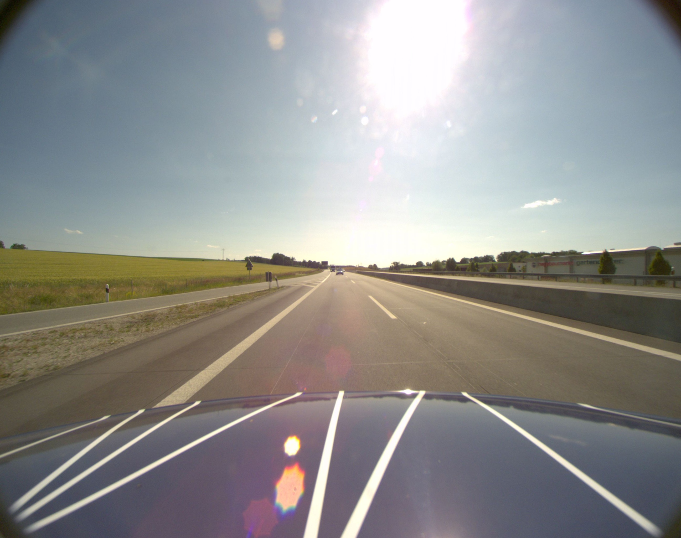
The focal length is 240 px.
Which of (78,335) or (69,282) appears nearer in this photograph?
(78,335)

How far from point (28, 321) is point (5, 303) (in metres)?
9.55

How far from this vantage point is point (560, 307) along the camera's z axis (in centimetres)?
686

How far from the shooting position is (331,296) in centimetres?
1412

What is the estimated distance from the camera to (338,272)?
2356 inches

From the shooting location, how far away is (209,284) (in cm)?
2466

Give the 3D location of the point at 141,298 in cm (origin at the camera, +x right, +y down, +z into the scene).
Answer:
(-1379, 182, 1647)

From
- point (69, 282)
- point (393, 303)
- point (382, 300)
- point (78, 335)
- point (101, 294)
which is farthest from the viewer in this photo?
point (69, 282)

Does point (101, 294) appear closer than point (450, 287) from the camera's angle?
No

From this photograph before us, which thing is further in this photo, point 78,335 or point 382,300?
point 382,300

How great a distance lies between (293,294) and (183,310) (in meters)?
6.72

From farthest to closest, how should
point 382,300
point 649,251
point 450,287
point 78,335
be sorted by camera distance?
point 649,251
point 450,287
point 382,300
point 78,335

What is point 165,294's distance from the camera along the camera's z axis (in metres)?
19.1

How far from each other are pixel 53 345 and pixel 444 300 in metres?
12.9

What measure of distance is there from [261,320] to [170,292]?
15609mm

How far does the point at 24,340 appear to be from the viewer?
5928 mm

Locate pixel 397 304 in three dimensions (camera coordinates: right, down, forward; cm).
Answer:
(245, 144, 1047)

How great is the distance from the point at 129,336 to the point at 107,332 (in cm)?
98

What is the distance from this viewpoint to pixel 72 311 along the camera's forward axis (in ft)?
35.3

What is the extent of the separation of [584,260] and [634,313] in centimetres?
7871

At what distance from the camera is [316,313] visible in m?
8.96

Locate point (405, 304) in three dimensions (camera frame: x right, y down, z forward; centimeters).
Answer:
(272, 143, 1031)

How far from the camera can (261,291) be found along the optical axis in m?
18.4
